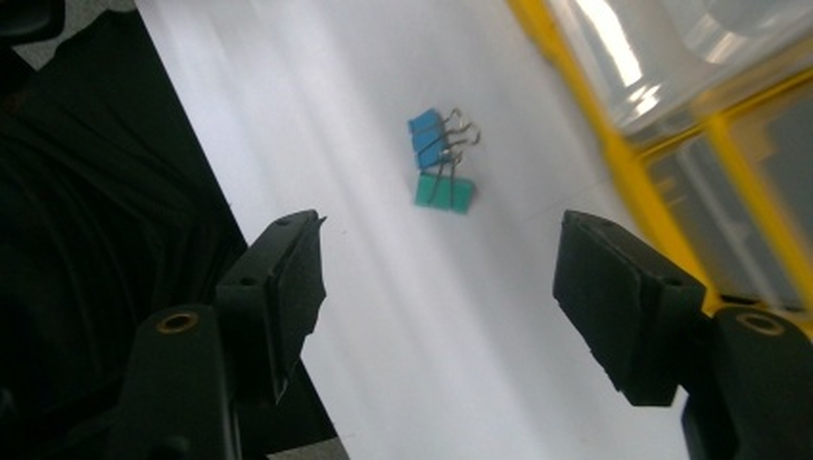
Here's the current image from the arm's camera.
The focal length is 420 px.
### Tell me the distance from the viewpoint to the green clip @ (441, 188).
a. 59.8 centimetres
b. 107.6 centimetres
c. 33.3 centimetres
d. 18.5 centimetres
c. 33.3 centimetres

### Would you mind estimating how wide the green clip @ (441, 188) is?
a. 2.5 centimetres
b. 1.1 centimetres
a. 2.5 centimetres

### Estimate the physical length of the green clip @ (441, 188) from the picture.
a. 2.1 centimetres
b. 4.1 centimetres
b. 4.1 centimetres

